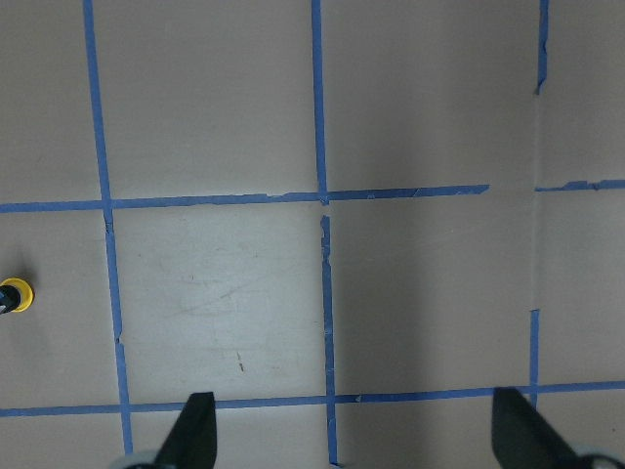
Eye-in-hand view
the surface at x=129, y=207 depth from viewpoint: 50.4 cm
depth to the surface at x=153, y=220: 50.6 cm
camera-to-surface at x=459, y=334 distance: 53.1 cm
